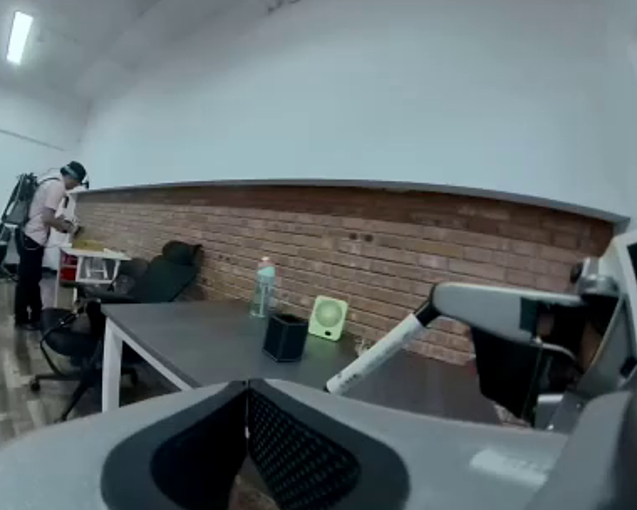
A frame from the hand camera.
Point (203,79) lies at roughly 1.630 m from the camera.
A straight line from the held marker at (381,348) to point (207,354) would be 0.541 m long.
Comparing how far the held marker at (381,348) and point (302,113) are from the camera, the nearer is the held marker at (381,348).
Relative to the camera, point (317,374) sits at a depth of 0.662 m.
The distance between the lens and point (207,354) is 0.591 m.
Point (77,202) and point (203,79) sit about 3.468 m from each other.
